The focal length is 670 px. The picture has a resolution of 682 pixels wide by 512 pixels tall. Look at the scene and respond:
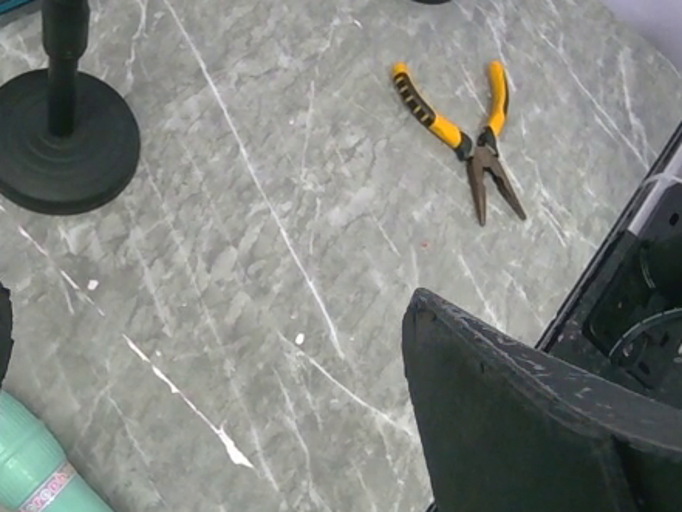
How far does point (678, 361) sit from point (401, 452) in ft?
0.836

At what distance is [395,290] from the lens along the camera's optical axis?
1.645 ft

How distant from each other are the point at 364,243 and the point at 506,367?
40.3cm

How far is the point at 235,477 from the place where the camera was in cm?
40.9

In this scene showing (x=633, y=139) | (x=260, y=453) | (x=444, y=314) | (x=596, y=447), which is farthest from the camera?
(x=633, y=139)

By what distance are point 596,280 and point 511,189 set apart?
0.324 feet

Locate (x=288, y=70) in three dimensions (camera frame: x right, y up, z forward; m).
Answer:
(-0.043, 0.151, 0.536)

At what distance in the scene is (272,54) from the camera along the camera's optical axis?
53.5 centimetres

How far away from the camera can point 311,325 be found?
0.464 meters

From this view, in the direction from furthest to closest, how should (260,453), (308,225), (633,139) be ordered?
(633,139), (308,225), (260,453)

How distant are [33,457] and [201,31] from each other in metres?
0.343

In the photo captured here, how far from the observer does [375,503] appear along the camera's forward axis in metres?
0.439

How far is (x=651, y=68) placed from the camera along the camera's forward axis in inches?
28.17

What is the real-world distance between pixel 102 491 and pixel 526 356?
1.100 feet

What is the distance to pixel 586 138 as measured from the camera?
63.9cm

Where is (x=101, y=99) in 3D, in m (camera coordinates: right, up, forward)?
(-0.167, 0.109, 0.443)

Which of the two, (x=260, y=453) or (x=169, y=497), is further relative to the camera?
(x=260, y=453)

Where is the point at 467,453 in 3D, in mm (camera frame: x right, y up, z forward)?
(20, -32, 115)

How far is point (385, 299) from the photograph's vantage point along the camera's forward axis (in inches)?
19.50

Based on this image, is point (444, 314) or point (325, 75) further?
point (325, 75)

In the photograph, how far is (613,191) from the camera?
0.628 meters

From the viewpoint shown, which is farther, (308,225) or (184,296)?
(308,225)

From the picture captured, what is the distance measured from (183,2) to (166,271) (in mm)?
233
